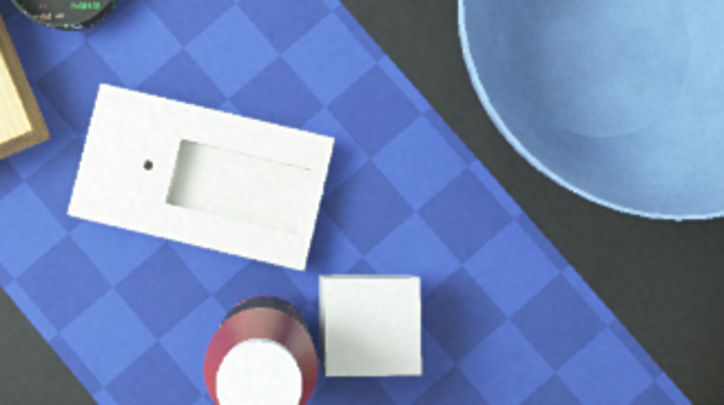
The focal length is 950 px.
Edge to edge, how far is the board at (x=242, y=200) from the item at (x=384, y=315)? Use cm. 0.9
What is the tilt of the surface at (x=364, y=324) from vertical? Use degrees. 90
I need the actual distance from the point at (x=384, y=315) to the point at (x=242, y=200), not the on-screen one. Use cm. 9.4
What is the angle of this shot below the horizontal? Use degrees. 84
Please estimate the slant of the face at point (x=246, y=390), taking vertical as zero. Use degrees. 90
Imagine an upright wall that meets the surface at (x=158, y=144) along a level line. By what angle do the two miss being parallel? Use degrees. 90
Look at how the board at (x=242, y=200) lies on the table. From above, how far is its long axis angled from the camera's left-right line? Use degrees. 13
